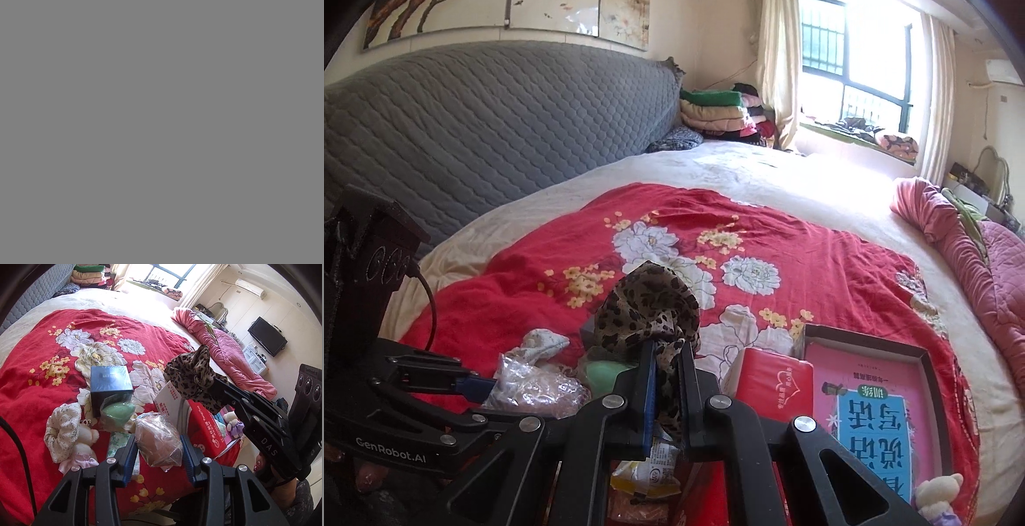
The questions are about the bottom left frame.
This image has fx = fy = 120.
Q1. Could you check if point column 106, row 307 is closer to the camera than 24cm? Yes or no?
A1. no

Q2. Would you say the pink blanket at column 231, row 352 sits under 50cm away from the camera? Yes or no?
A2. no

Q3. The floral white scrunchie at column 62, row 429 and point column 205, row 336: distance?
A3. 108.7cm

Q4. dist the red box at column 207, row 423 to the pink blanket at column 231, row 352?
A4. 88.8cm

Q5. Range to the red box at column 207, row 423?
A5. 22.0cm

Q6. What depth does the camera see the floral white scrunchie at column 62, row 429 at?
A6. 13.0cm

